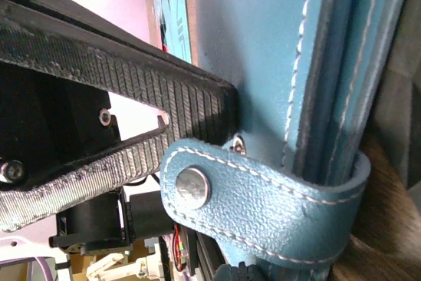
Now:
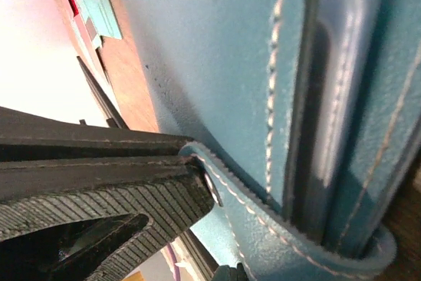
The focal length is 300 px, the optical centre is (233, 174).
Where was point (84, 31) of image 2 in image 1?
hidden
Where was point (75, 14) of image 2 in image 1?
hidden
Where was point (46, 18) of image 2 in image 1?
hidden
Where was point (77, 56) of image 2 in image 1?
[158, 115]
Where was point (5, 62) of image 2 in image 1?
hidden
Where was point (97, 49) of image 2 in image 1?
hidden
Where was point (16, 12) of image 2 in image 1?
hidden
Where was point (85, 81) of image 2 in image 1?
hidden
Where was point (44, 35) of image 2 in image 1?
hidden
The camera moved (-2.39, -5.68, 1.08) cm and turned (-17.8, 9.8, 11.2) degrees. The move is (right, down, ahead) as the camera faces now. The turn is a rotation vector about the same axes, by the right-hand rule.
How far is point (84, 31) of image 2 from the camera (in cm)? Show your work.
In image 1: hidden, so can't triangulate
Depth ≈ 25.8 cm
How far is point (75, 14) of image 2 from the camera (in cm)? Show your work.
In image 1: hidden, so can't triangulate
Depth ≈ 26.5 cm
